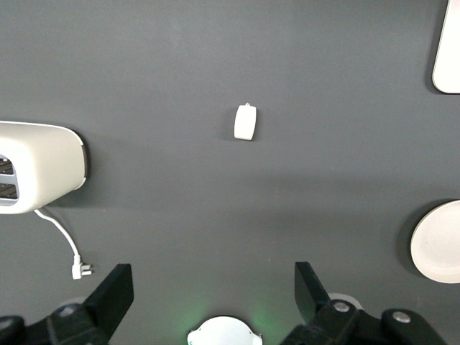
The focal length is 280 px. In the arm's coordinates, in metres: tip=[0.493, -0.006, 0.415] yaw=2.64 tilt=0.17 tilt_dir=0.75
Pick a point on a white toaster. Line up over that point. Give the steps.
White toaster: pixel (39, 165)
Where the gripper would land: (238, 154)
Offset right in the picture ≈ -0.315 m
Offset up in the picture ≈ 0.011 m, ignoring height (the point only appears below the landing spot because of the viewpoint)
Picture right, in the arm's axes = (cos(yaw), sin(yaw)) = (cos(2.64), sin(2.64)) = (-0.877, 0.481)
Picture up, in the arm's axes = (-sin(yaw), cos(yaw)) = (-0.481, -0.877)
Move = offset right · picture right + offset up · picture up = -0.315 · (-0.877, 0.481) + 0.011 · (-0.481, -0.877) = (0.271, -0.161) m
New position = tip + move = (0.493, -0.006) + (0.271, -0.161) = (0.764, -0.167) m
Distance to move = √(0.271² + (-0.161)²) = 0.315 m
Lined up before moving (within 0.02 m)? 0.315 ≥ 0.02, so no
